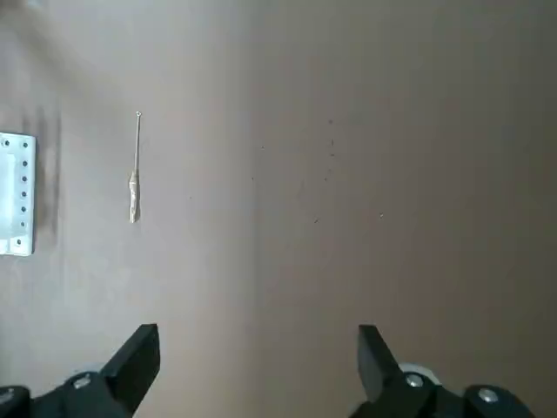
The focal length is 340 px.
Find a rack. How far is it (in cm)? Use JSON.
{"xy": [16, 196], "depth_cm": 60.0}
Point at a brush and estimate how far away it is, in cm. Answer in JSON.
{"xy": [135, 178], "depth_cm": 59.8}
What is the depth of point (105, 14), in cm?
57.7
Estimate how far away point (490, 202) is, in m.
0.57
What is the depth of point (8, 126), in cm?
60.4
